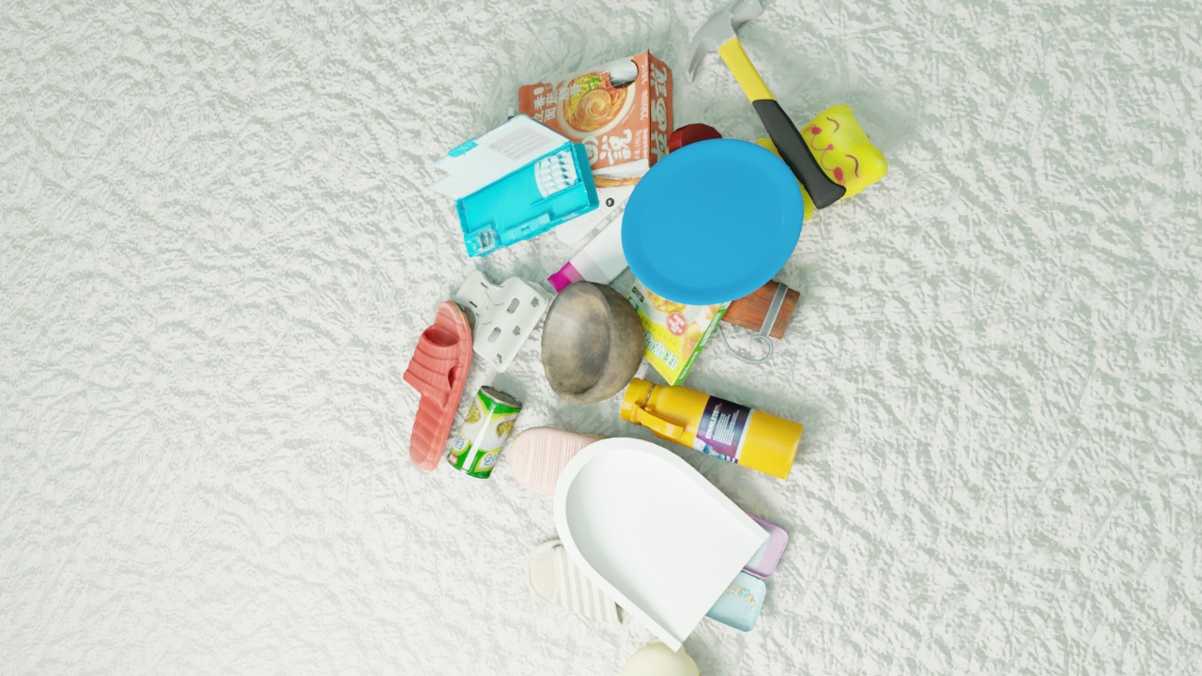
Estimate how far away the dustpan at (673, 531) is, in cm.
109.8
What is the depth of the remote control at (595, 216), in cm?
120.1
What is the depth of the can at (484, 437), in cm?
121.6
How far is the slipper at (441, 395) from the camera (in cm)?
122.0
